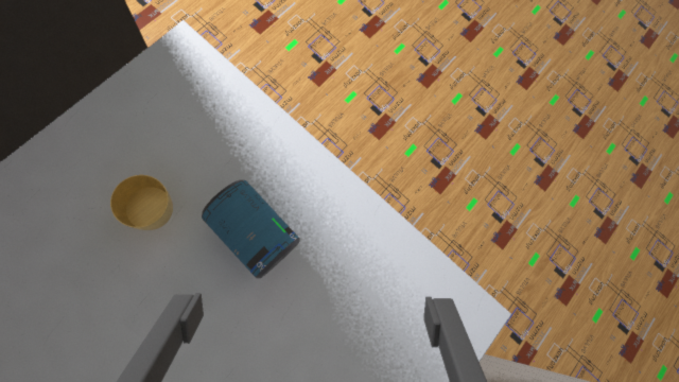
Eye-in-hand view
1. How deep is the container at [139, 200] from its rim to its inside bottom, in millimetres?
44 mm.
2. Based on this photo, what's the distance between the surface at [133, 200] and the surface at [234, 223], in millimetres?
158 mm.
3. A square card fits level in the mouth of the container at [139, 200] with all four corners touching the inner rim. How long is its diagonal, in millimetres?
64 mm.
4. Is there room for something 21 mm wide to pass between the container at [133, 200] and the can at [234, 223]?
Yes.
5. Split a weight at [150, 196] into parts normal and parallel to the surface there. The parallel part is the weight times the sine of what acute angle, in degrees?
0°.
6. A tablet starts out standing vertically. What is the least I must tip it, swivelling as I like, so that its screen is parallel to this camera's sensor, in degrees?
73°.
